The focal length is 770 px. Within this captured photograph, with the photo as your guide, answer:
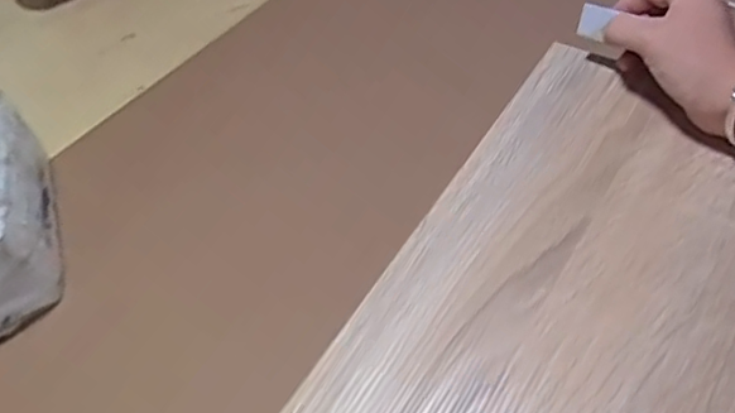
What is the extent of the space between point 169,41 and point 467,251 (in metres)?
0.726

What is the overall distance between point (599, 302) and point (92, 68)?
33.63 inches

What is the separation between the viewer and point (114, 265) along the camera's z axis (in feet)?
2.496

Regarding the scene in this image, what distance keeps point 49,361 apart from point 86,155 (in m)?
0.180

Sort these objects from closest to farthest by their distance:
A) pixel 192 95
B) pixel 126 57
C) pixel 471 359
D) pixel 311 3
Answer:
pixel 471 359 → pixel 311 3 → pixel 192 95 → pixel 126 57

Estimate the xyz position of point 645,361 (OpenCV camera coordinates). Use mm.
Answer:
(142, 80, 385)

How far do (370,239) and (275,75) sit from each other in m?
0.173

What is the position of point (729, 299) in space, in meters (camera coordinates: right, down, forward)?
(0.194, 0.052, 0.395)

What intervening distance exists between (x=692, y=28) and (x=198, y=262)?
501mm

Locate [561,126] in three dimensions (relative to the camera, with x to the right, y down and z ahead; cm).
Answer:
(13.0, -5.3, 50.4)

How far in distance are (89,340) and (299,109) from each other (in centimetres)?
27.4

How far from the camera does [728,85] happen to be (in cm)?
42.2

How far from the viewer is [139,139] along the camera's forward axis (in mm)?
749

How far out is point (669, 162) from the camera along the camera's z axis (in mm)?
463

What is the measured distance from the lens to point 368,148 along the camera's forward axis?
28.01 inches

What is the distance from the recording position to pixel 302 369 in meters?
0.758

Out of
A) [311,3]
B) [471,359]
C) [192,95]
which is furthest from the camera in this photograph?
[192,95]

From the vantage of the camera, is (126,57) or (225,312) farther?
(126,57)

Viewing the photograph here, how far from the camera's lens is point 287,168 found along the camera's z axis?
73.9 cm

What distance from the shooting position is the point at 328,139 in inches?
28.38

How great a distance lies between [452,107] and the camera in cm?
67.5

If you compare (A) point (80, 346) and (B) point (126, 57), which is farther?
(B) point (126, 57)

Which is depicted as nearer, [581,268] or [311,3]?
[581,268]
